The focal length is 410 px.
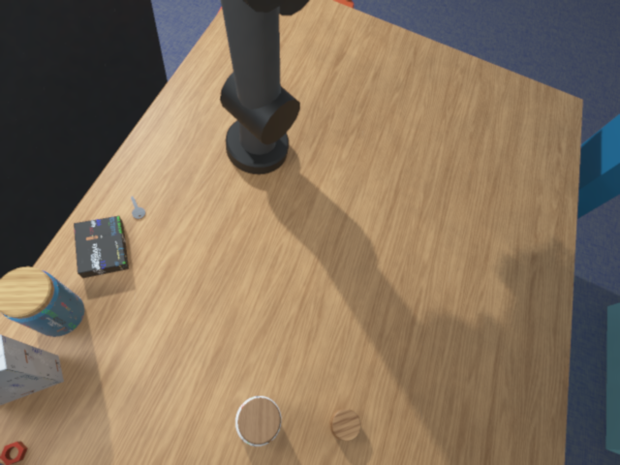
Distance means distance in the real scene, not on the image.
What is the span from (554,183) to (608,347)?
1060mm

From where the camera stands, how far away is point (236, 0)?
0.483m

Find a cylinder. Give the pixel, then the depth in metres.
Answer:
[345, 424], 0.638 metres

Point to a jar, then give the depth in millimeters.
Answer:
[258, 420], 548 millimeters

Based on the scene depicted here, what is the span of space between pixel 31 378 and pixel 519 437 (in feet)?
2.496

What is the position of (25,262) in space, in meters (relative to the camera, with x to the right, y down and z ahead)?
(-0.845, 0.088, 1.210)

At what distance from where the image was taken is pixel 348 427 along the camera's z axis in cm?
63.7

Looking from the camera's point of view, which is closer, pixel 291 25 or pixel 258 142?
pixel 258 142

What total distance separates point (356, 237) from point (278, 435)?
37.8 cm

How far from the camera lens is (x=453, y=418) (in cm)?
69.2

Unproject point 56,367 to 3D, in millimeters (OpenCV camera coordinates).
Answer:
(-380, 203, 610)

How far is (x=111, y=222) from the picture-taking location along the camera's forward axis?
70.9cm

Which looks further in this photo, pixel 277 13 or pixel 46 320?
pixel 46 320

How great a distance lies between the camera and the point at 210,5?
205.6 cm

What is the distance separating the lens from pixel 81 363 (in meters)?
0.635

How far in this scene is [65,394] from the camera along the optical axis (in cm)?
61.4

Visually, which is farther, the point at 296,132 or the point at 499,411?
the point at 296,132

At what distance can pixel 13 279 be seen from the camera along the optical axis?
1.781ft

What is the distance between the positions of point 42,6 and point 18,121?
0.270 m

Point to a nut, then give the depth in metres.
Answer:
(8, 449), 0.567 metres
